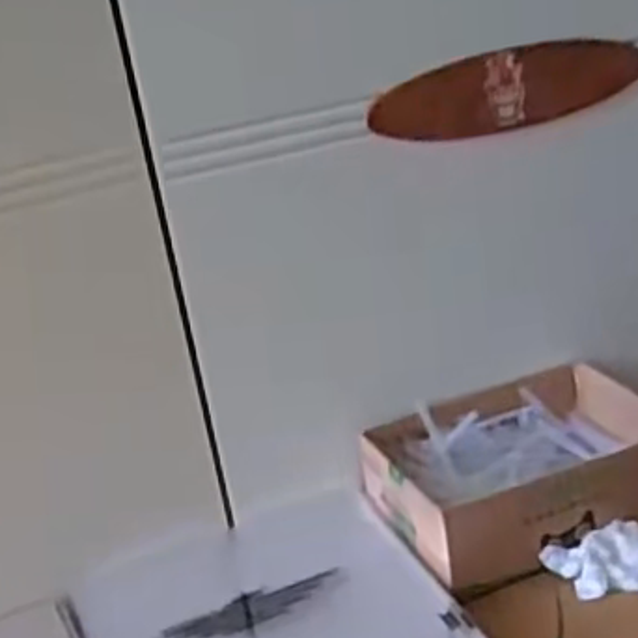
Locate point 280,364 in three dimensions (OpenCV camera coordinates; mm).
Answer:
(-26, 33, 782)

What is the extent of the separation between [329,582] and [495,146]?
33.7 centimetres

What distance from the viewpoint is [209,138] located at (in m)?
0.733

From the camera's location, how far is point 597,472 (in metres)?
0.692

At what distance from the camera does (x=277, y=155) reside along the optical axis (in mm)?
759

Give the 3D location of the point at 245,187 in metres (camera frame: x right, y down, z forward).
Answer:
(-0.048, -0.085, 0.753)

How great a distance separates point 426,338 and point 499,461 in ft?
0.428

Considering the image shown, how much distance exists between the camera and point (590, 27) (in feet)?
2.611

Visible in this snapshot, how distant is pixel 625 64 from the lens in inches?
29.21

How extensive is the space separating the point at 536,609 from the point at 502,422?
171 millimetres

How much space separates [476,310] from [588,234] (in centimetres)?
10.4

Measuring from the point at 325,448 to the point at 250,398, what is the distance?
0.220 ft

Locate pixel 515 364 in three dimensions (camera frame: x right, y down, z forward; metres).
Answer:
(0.154, 0.036, 0.852)

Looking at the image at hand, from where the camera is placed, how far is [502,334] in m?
0.845

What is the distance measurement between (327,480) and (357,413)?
0.057m

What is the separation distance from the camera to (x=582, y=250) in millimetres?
844

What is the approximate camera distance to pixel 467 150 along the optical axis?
0.808 metres

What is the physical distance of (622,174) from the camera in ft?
2.723
